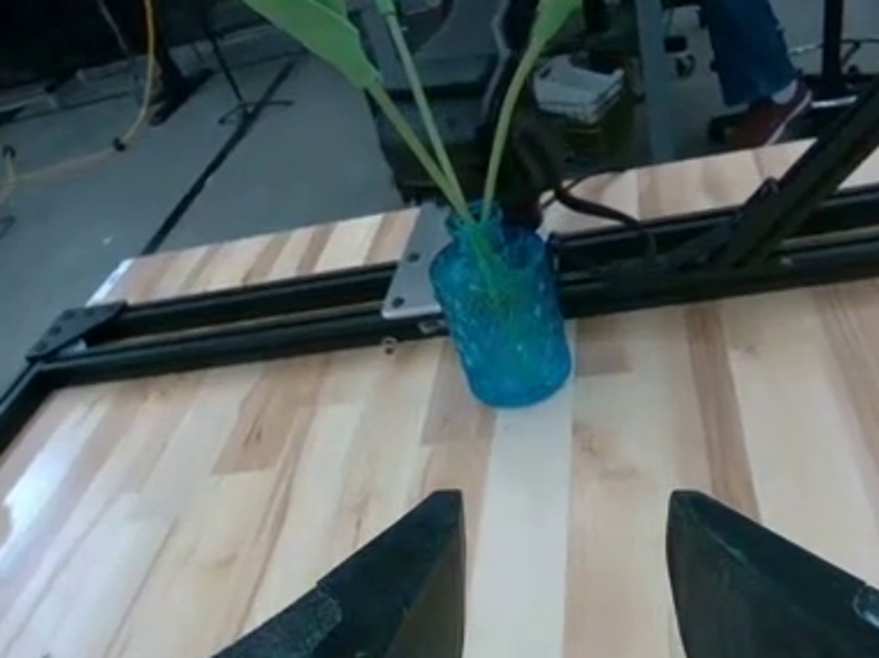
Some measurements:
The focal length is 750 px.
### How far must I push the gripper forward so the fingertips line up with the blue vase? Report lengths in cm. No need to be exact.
29 cm

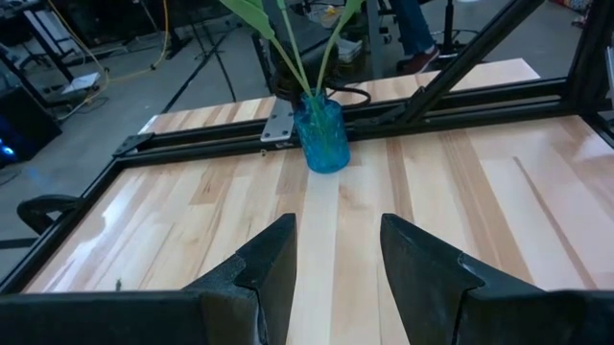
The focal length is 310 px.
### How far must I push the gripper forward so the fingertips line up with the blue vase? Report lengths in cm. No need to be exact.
30 cm

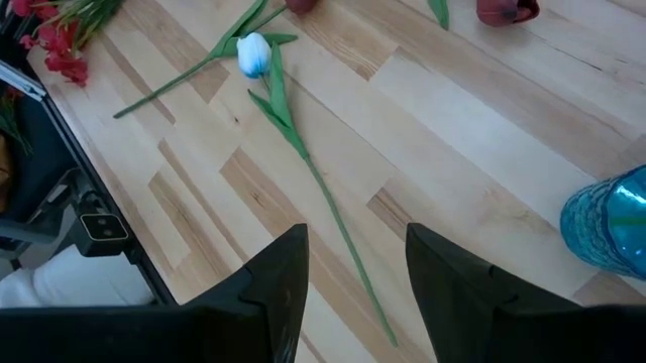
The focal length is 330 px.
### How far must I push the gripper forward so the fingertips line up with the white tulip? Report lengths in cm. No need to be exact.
27 cm

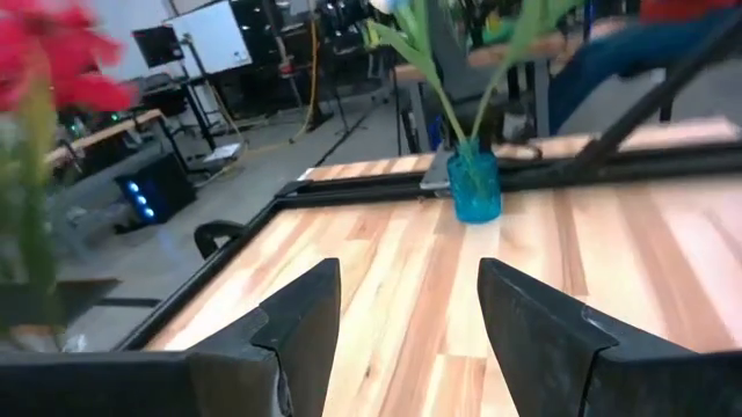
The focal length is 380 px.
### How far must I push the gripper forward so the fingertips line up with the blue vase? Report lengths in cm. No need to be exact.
38 cm

